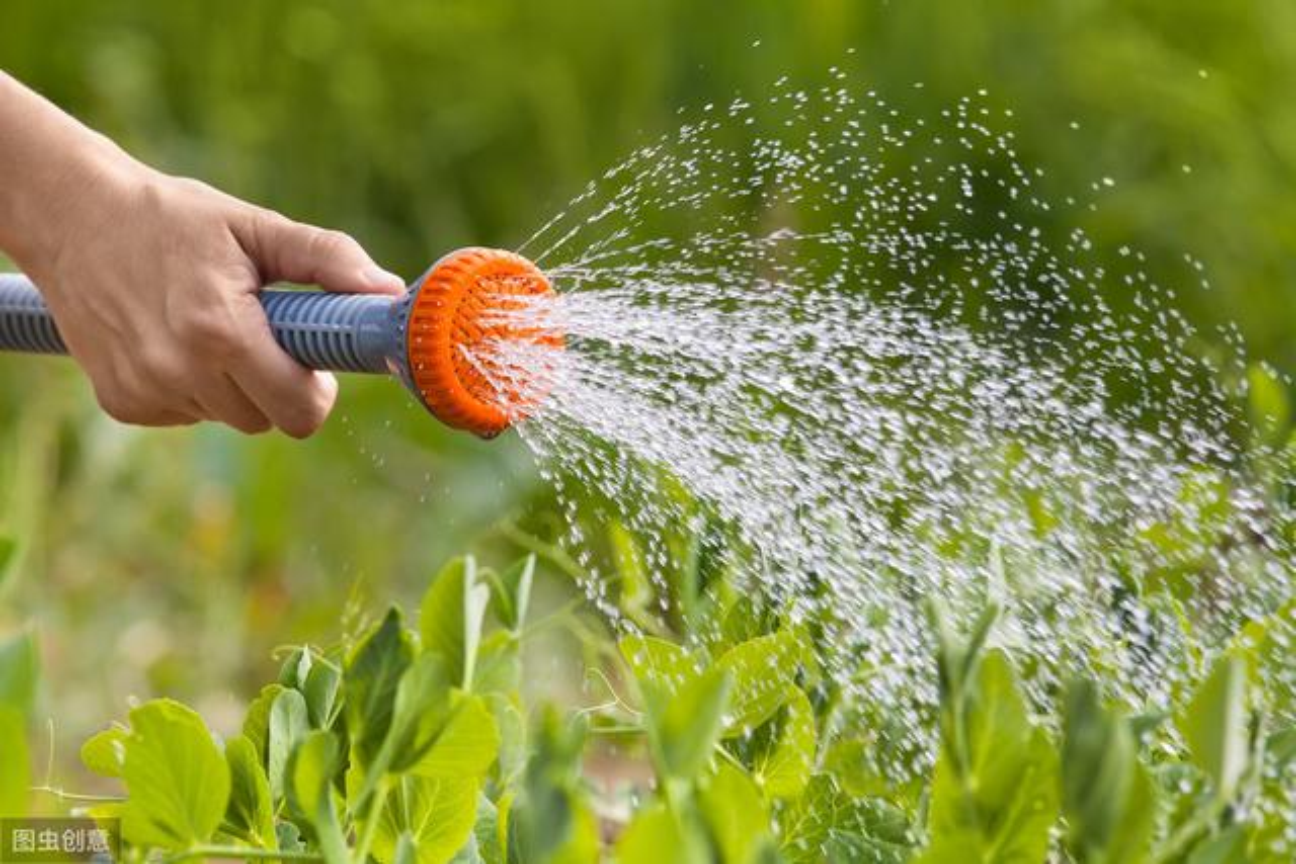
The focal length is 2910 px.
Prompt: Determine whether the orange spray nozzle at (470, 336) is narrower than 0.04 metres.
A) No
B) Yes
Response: A)

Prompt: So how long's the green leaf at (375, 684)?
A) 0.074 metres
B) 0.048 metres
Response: B)

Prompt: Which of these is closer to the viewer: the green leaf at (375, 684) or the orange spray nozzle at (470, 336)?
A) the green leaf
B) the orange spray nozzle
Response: A)

